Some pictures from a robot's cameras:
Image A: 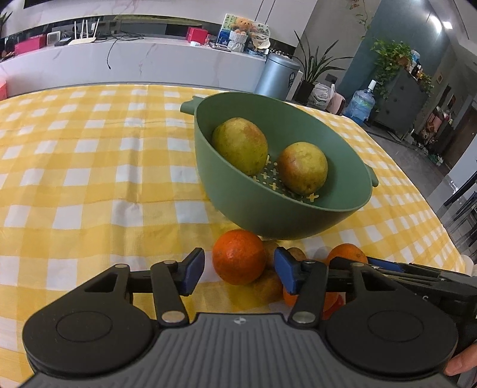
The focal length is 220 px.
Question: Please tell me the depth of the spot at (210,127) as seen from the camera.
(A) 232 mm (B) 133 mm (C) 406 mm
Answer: A

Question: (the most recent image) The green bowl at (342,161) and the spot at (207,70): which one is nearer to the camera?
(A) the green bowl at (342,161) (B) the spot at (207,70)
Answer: A

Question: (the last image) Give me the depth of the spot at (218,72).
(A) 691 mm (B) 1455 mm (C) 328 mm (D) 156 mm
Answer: B

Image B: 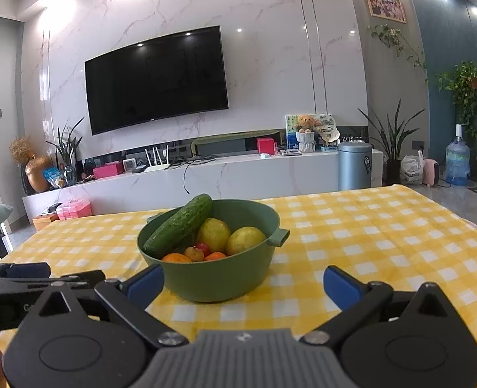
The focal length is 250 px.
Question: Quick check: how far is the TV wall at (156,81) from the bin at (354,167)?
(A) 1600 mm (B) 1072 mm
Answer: A

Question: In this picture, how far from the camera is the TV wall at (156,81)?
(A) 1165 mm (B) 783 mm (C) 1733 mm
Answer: C

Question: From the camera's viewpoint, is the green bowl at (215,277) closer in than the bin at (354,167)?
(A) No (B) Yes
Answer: B

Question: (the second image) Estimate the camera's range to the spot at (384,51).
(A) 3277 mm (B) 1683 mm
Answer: B

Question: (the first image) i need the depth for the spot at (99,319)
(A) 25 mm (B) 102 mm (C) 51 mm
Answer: C

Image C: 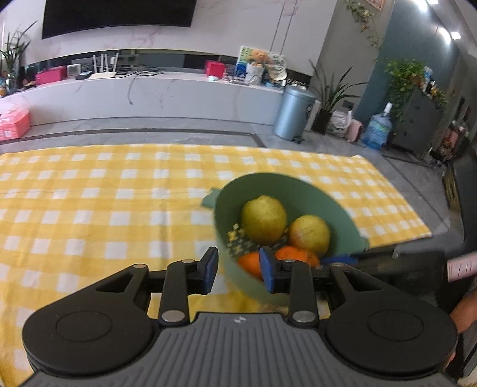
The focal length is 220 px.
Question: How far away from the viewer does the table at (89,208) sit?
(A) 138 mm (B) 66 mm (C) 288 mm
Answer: C

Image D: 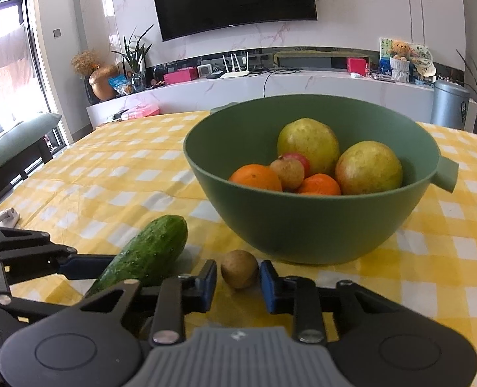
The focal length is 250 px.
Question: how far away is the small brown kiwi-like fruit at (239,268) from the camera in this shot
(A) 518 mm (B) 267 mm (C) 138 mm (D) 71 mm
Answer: C

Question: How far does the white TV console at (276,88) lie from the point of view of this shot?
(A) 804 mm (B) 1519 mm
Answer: B

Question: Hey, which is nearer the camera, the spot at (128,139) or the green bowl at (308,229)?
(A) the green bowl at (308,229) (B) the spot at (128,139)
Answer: A

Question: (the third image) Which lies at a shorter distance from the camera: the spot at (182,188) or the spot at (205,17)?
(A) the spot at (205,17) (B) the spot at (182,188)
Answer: B

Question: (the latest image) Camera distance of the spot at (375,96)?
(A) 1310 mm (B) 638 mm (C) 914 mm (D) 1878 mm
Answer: A

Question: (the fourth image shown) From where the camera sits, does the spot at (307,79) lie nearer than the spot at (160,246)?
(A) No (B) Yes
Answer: A

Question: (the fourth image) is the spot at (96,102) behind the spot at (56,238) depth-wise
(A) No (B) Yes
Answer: B

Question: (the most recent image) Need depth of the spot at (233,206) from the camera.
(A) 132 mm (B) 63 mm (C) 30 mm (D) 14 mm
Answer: A

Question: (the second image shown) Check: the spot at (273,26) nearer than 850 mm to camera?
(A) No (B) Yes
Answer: A

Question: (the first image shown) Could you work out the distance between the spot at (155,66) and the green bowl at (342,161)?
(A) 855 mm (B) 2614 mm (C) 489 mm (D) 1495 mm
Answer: D

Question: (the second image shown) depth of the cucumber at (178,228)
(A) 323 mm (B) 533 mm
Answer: A

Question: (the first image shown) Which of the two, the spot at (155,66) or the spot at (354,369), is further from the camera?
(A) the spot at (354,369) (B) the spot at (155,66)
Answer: B

